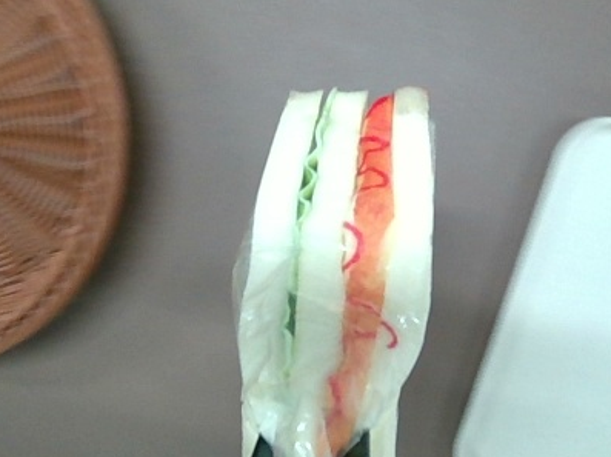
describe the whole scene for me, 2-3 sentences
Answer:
A sandwich in clear plastic wrap is held up in the middle of the view, with white bread, a green leafy layer and an orange-red filling with red squiggles. A round brown woven item is partly visible on the left and a white item with a rounded corner is on the right. The surface behind them is plain grey.
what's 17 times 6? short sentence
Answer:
17 times 6 is 102.
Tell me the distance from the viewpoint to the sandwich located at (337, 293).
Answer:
15.4 centimeters.
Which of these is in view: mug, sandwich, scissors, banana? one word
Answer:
Sandwich
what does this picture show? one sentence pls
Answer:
It shows a plastic-wrapped sandwich over a grey surface, between a round brown woven item and a white tray-like item.
